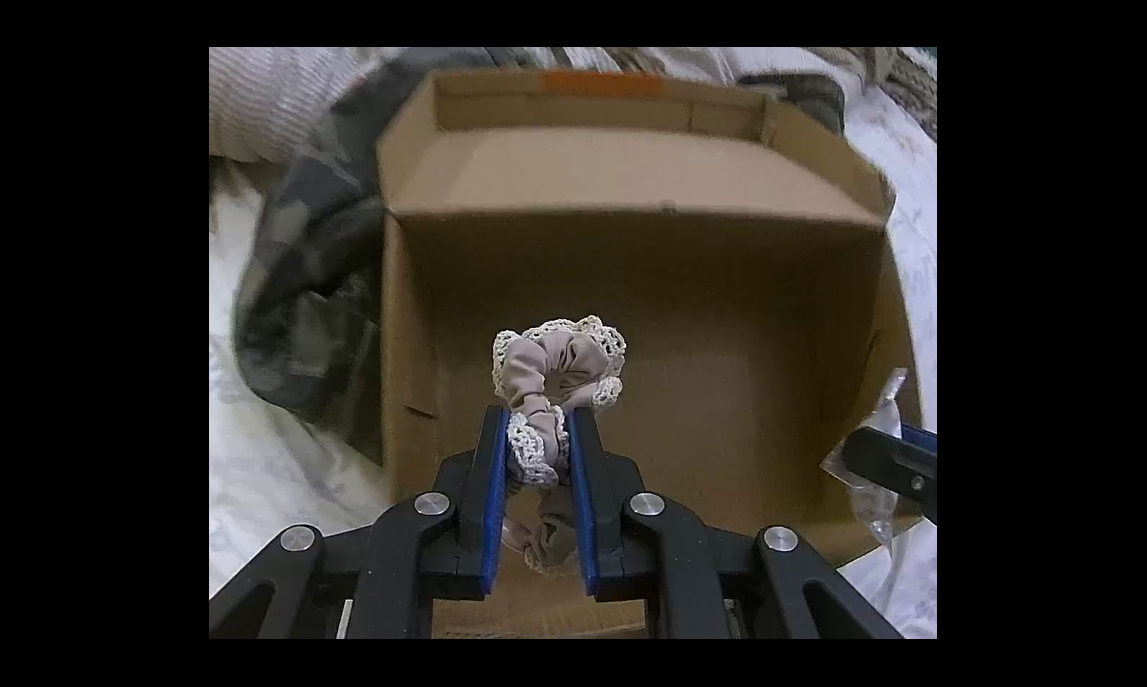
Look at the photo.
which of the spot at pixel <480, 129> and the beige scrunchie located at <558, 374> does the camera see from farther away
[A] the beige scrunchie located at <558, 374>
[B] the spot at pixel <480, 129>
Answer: [B] the spot at pixel <480, 129>
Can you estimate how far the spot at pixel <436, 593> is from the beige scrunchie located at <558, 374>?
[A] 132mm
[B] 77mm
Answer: [B] 77mm
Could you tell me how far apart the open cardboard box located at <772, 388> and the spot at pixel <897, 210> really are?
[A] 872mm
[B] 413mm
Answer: [B] 413mm
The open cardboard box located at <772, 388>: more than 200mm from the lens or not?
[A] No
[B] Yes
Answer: [B] Yes
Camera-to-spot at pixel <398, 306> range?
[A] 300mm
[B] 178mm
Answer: [B] 178mm
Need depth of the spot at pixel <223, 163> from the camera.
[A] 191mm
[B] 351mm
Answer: [B] 351mm
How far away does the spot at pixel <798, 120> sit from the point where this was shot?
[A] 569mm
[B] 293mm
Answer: [B] 293mm
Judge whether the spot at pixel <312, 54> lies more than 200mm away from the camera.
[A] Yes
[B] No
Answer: [A] Yes
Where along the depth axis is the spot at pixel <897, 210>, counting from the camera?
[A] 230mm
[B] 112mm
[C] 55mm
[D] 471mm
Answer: [D] 471mm
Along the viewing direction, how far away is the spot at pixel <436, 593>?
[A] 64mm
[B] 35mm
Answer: [A] 64mm
